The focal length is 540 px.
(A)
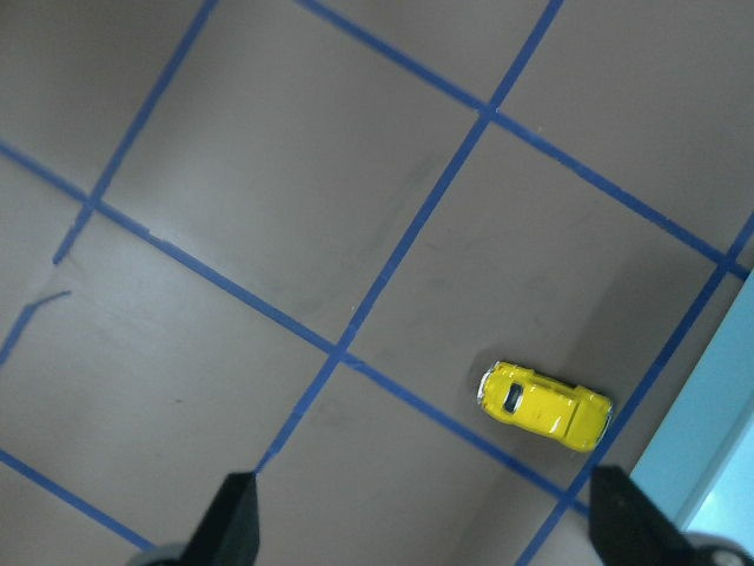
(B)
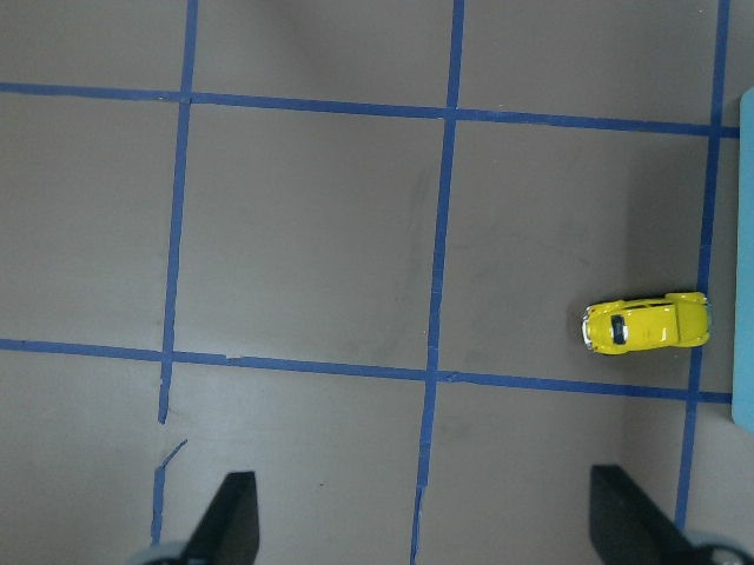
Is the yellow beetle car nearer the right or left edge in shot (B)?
right
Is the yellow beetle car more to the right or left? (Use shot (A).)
right
